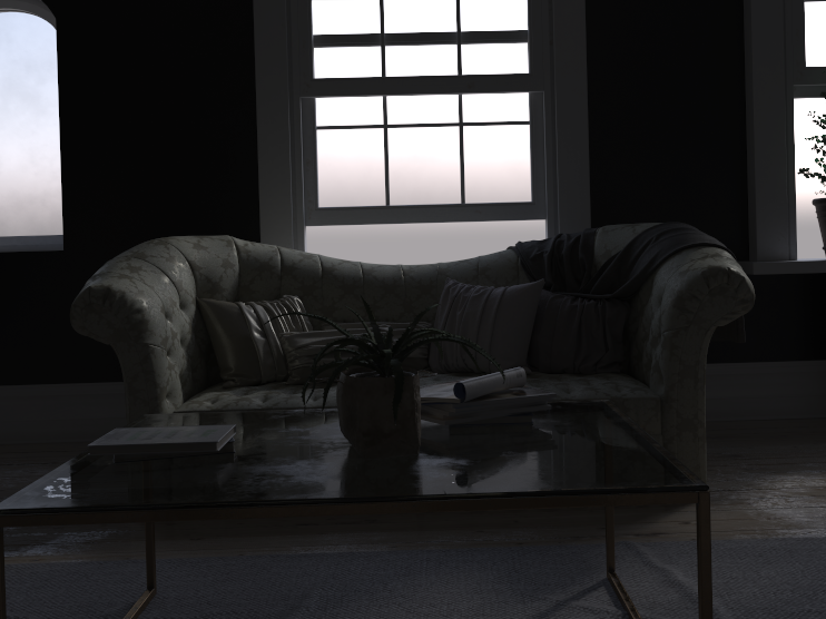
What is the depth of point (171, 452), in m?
2.476
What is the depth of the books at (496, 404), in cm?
278.4
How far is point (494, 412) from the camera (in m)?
2.788
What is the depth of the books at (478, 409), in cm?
279.0
